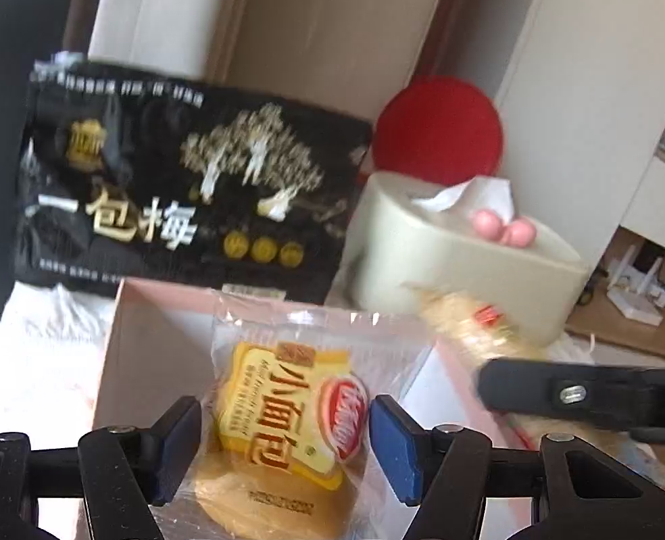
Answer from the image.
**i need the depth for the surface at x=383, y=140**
0.713 m

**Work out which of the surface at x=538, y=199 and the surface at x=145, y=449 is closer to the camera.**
the surface at x=145, y=449

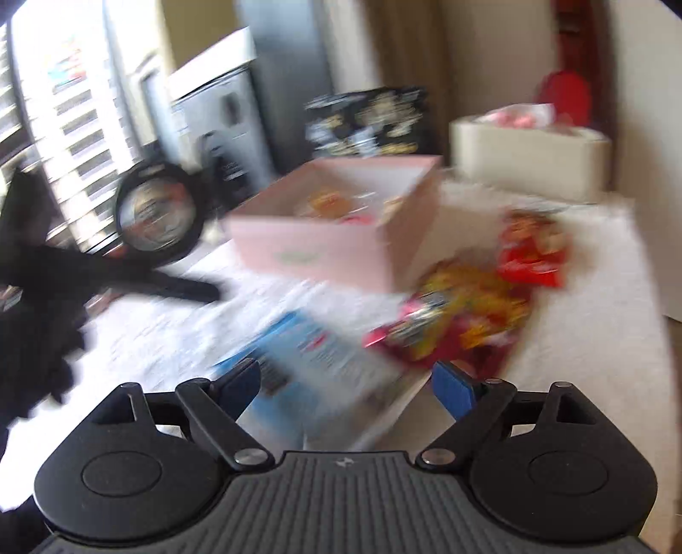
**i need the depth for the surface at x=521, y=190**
0.394 m

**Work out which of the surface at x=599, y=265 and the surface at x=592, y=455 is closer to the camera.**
the surface at x=592, y=455

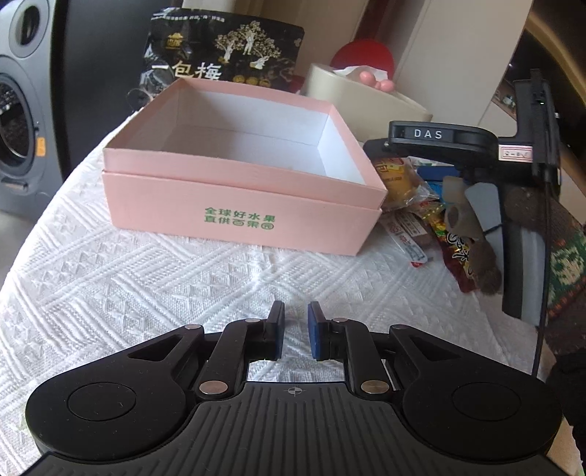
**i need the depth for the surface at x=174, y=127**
0.293 m

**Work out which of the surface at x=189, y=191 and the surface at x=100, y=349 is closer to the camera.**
the surface at x=100, y=349

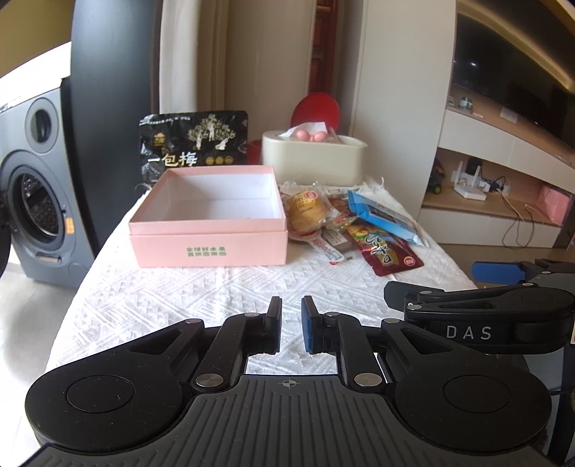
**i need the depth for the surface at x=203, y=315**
0.264 m

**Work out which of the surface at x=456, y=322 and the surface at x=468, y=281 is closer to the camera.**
the surface at x=456, y=322

